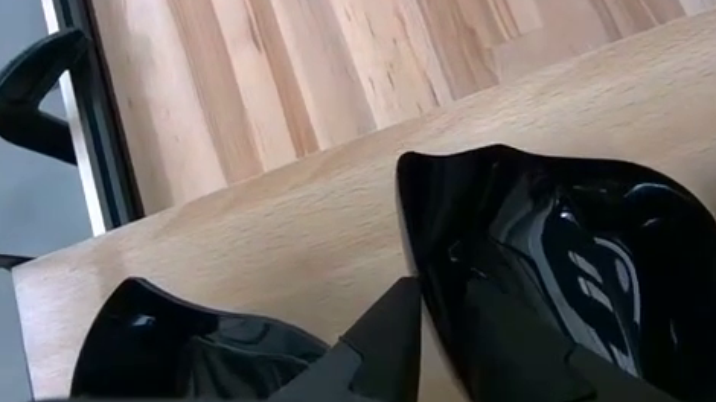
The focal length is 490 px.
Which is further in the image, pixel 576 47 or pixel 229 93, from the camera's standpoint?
pixel 229 93

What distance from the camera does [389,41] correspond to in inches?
14.32

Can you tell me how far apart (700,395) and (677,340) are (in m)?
0.016

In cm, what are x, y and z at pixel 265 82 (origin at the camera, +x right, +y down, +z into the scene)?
(-6.8, -8.8, 38.1)

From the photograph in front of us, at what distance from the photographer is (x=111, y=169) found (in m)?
0.380

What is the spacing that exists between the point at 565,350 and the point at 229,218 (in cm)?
15.9

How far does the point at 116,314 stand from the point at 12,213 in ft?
5.302

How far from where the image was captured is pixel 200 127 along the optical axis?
387 millimetres

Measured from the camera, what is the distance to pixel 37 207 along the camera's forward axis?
1.491 m

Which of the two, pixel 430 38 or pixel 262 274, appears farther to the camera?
pixel 430 38

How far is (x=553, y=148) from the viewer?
17.6 cm

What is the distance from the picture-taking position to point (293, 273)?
0.631ft

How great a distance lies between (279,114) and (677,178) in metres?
0.275

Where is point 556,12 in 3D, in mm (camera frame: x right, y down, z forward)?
(140, -132, 337)

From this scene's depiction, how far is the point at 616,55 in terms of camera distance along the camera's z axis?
17.8 centimetres

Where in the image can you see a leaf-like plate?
(584, 291)

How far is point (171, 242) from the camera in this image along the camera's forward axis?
208 mm

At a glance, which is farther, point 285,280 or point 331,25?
point 331,25
